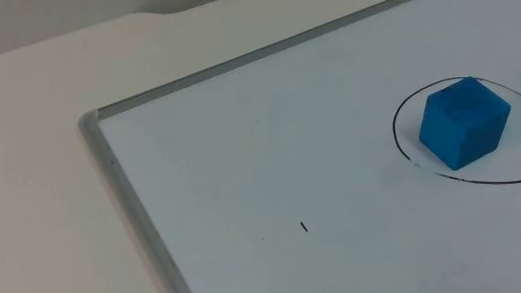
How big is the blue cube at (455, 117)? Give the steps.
Actual size ≈ 7.7 cm
Opposite edges: (428, 97), (496, 148)
Size in pixels = sqrt((496 - 428)^2 + (148 - 97)^2) = 85 px
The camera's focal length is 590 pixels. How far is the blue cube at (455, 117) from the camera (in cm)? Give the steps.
Distance = focal length * actual size / size in pixels = 590 * 7.7 / 85 = 53.4 cm
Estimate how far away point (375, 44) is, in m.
0.65
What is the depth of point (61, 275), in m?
0.47
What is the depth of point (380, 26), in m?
0.67
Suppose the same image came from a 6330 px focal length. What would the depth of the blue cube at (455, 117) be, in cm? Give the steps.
Distance = focal length * actual size / size in pixels = 6330 * 7.7 / 85 = 573.4 cm
